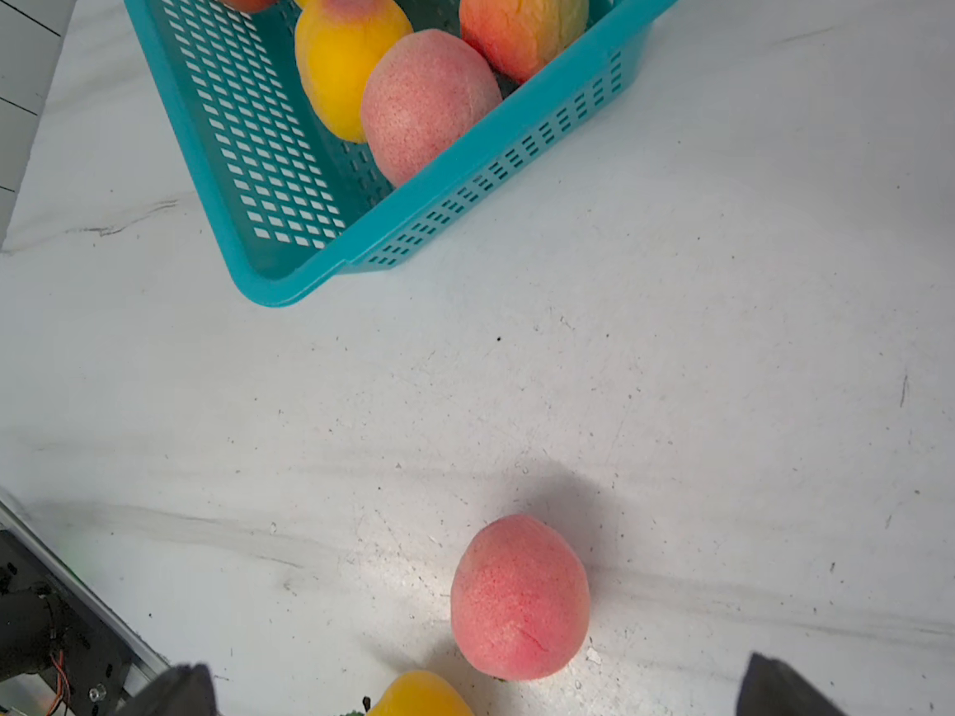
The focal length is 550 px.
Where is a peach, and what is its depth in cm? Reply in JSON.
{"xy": [521, 589], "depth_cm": 26.0}
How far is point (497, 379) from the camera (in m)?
0.339
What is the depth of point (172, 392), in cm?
44.3
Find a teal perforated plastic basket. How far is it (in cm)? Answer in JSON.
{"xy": [307, 214], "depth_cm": 34.8}
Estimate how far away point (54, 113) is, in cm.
52.5
